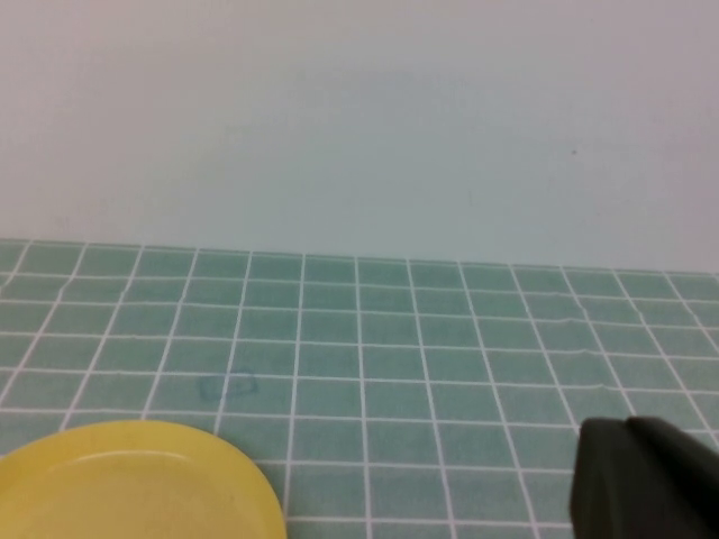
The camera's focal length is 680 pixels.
what's the gap in depth from the point at (336, 521) to the point at (83, 313)
In metres, please. Tell me briefly. 0.142 meters.
Distance from the yellow plate near (134, 482) to the point at (530, 134)? In metres, please. Tell me briefly. 0.404 meters or so.
Does the yellow plate near (134, 482) lie beyond 0.2 meters of the camera? (yes/no) Yes
How far away from the viewer does the point at (560, 462) sit? In metres, please. Tell me briefly. Roughly 0.441 meters from the viewpoint.
The point at (649, 309): more than 1 meter from the lens or not? (yes/no) No
In this image, is the point at (497, 113) over 0.2 meters away from the camera? (yes/no) Yes
